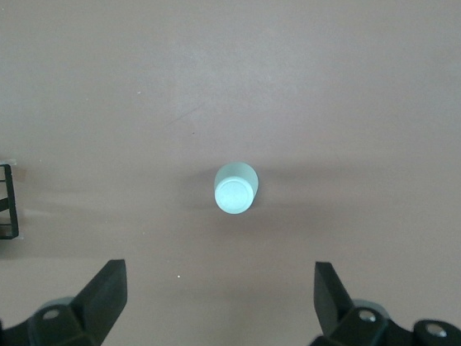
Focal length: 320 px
* **camera depth of the mint cup located at (236, 182):** 0.45m
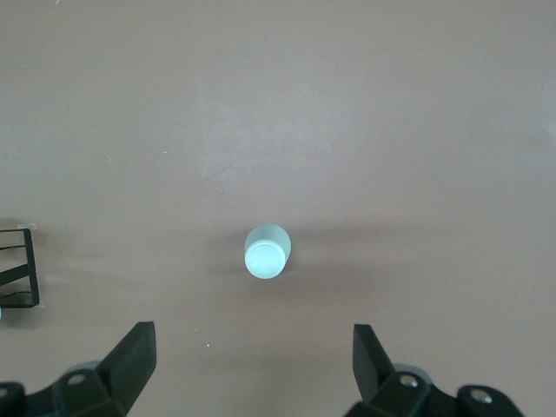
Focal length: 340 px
* **camera depth of the mint cup located at (267, 242):** 0.46m
